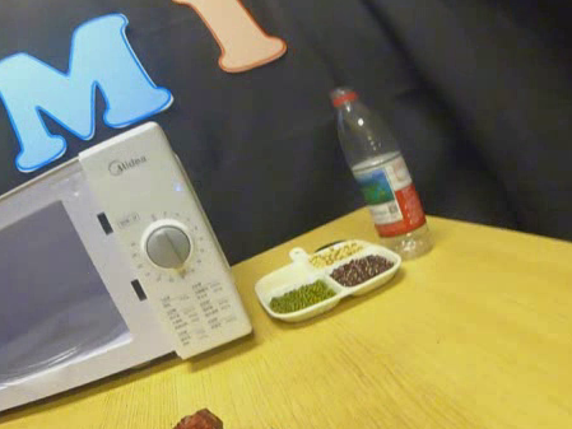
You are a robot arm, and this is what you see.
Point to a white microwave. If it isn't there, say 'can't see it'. (171, 294)
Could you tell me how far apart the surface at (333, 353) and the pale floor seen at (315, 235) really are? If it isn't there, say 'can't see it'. can't see it
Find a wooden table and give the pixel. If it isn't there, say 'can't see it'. (528, 377)
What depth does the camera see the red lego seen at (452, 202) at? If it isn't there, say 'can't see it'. can't see it
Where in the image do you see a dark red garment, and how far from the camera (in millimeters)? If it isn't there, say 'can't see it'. can't see it
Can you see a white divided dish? Yes
